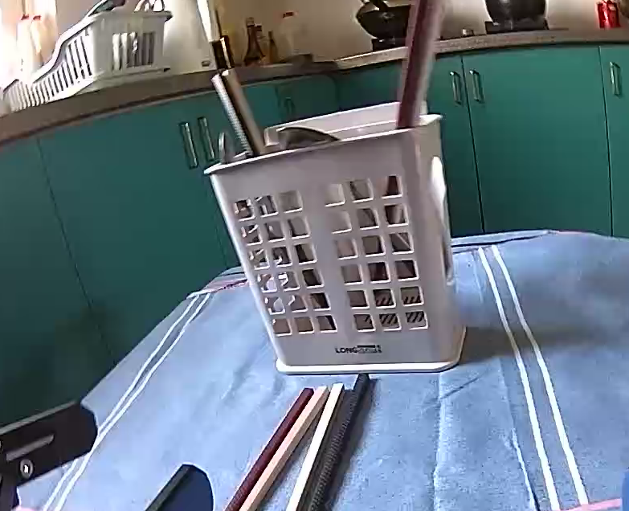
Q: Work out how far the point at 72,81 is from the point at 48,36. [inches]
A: 20.5in
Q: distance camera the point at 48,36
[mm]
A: It's roughly 1221mm from the lens.
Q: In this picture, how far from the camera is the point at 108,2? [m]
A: Depth: 0.821m.
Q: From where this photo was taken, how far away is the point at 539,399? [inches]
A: 10.0in, roughly.
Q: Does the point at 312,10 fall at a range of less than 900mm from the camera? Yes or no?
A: No
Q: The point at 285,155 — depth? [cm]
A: The camera is 28.7cm from the point at 285,155.
